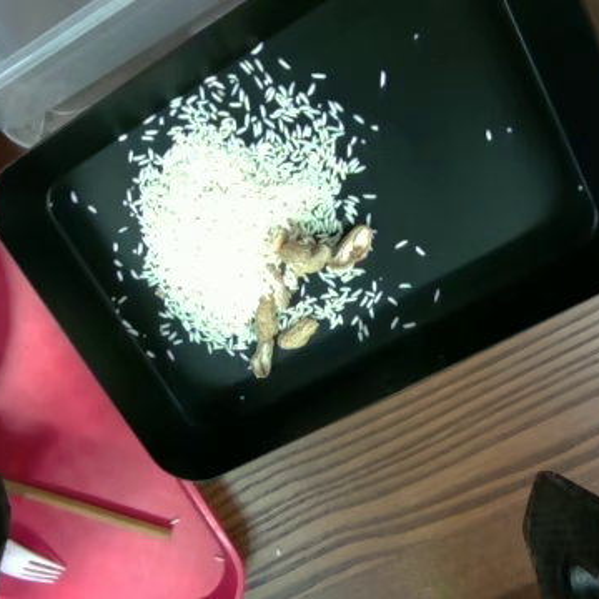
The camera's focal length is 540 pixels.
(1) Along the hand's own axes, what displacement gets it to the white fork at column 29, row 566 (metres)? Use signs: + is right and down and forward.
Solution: -0.161, 0.244, 0.182
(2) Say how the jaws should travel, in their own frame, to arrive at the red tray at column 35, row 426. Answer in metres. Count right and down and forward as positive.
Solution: -0.144, 0.140, 0.198
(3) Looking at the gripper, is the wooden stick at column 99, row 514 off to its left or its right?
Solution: left
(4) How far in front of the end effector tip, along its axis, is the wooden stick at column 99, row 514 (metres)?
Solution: 0.185
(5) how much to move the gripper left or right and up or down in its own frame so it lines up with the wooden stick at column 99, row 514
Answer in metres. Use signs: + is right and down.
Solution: -0.109, 0.200
